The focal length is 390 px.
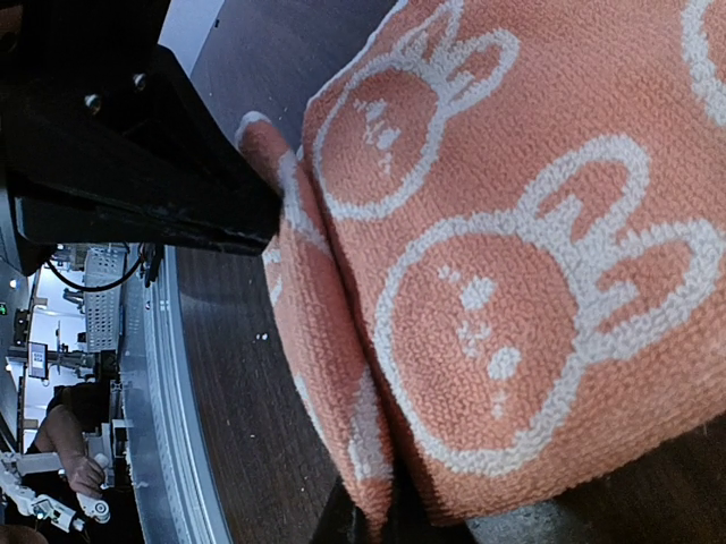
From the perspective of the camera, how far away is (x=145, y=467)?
42.8 centimetres

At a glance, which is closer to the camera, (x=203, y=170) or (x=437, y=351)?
(x=437, y=351)

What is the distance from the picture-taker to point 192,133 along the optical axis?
10.6 cm

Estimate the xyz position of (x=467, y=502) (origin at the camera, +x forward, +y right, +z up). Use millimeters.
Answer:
(62, 19, -44)

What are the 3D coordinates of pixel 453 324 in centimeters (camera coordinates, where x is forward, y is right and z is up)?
(7.3, 1.6, -1.1)

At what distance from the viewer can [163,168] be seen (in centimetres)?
8.7

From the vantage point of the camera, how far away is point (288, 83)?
0.18 metres

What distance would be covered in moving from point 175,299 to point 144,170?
0.912 ft

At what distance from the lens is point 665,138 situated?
0.158ft

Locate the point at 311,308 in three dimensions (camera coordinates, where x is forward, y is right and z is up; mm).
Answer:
(90, -14, -9)

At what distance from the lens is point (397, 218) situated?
0.09 m

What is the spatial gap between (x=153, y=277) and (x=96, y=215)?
36.5 centimetres

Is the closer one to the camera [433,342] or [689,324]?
[689,324]

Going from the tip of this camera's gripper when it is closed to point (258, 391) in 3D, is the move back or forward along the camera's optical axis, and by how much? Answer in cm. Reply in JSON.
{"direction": "forward", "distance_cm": 7.6}

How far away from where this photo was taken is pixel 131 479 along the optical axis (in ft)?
2.00

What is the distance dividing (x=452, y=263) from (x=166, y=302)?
0.34 m

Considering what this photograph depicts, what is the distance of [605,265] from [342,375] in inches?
2.25

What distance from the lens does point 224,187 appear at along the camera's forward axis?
9.9 cm

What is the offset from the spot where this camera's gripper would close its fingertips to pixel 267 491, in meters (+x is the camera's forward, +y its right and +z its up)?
(0.064, -0.049, -0.049)

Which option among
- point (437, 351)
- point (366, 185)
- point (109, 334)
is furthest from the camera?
point (109, 334)

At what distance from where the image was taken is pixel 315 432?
0.429ft

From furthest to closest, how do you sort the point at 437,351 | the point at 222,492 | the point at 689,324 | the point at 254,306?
the point at 222,492 > the point at 254,306 > the point at 437,351 > the point at 689,324

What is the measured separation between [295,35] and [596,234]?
19.9cm

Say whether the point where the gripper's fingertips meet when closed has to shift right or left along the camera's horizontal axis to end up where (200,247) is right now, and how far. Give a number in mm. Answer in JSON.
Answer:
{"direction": "left", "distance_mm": 50}

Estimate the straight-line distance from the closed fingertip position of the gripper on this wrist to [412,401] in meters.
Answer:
0.03

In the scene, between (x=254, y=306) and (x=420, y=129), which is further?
(x=254, y=306)

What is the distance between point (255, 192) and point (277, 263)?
0.02 m
